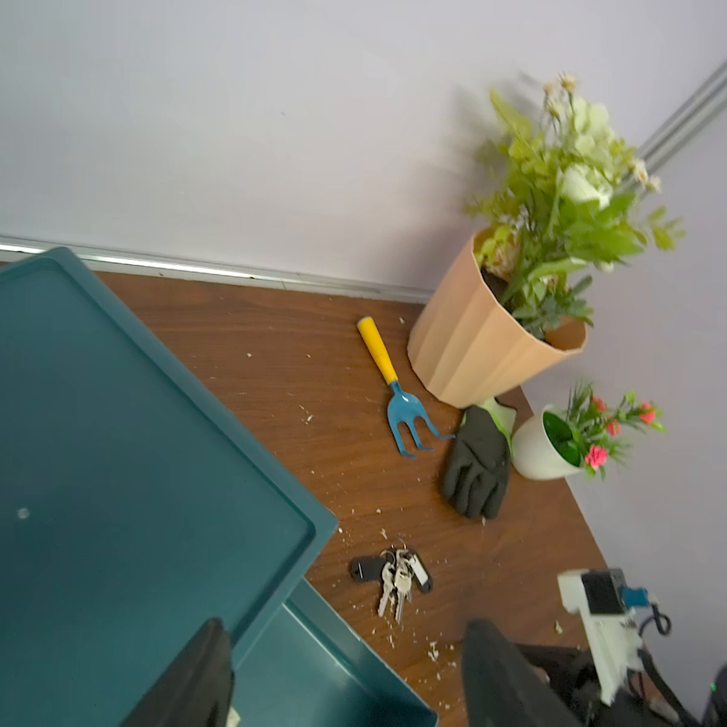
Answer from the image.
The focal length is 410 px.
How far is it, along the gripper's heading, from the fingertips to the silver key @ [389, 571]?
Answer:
About 0.26 m, forward only.
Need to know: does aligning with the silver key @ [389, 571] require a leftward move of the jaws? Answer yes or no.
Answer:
No.
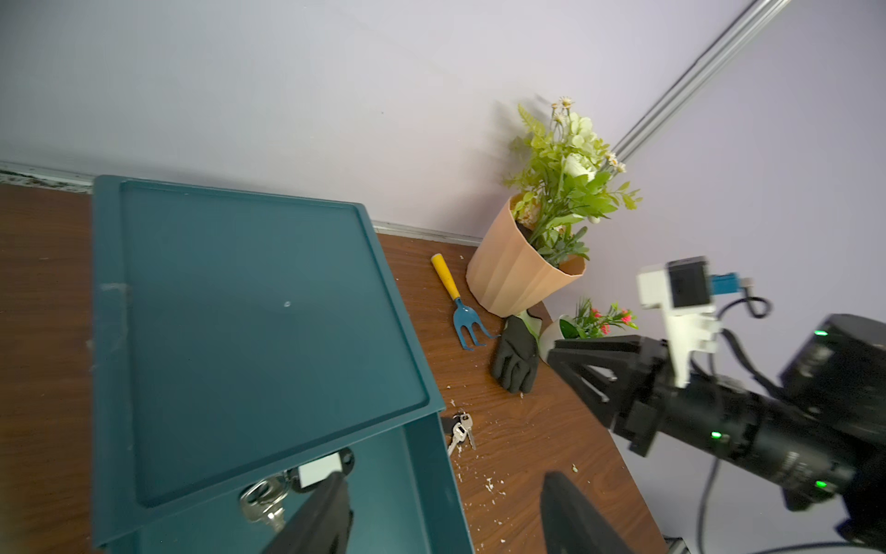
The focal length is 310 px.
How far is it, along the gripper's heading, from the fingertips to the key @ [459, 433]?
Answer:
About 0.29 m, forward only.
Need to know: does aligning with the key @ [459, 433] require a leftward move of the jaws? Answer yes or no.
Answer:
No.
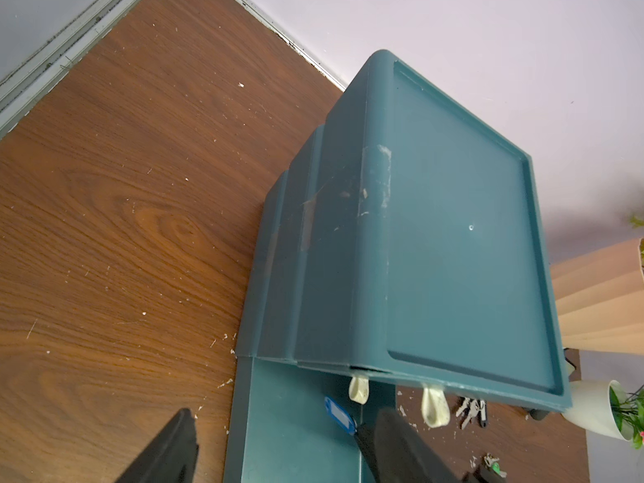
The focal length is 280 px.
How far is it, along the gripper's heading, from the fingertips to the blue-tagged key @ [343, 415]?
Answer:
About 0.16 m, forward only.
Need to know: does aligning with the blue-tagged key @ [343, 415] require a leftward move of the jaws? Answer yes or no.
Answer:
No.
